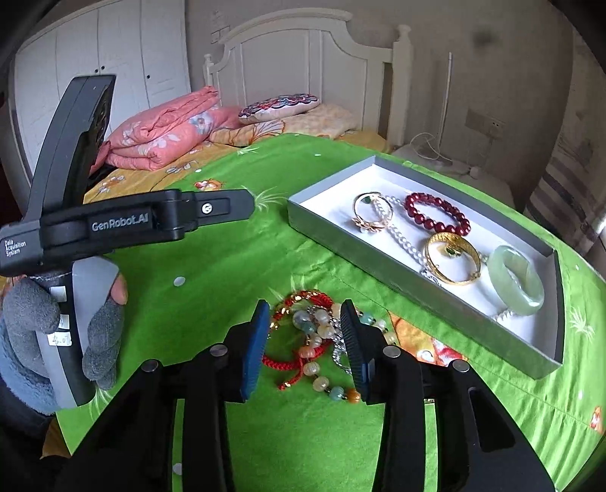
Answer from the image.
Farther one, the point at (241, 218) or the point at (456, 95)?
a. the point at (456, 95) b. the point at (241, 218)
a
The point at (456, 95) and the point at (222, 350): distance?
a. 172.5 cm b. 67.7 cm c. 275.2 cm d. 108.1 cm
d
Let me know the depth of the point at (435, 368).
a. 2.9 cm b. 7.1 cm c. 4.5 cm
b
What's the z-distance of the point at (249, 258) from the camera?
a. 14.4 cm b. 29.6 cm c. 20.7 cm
c
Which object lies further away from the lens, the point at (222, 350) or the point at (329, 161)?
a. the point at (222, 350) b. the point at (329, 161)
b
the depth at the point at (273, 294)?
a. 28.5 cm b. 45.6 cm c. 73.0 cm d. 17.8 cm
d
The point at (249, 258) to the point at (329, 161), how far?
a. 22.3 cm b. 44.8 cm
a
